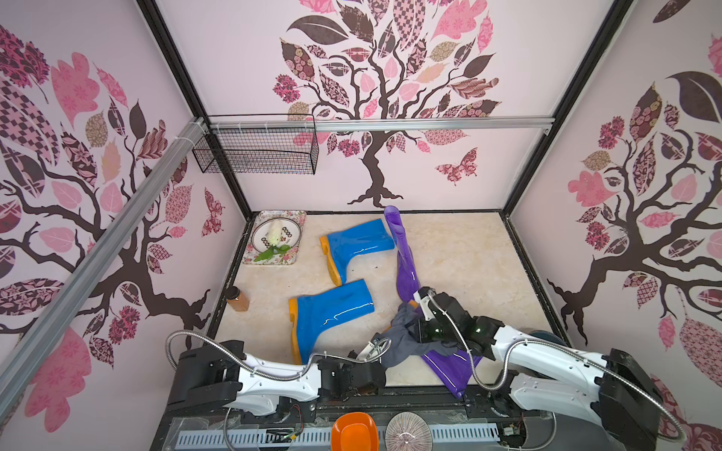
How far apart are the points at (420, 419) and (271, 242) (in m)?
0.786
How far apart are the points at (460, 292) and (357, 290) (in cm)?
37.0
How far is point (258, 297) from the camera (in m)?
0.973
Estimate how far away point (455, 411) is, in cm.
73.9
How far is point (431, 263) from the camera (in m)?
1.058
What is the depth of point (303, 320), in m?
0.859
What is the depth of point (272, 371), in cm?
48.9
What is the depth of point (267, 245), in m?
1.102
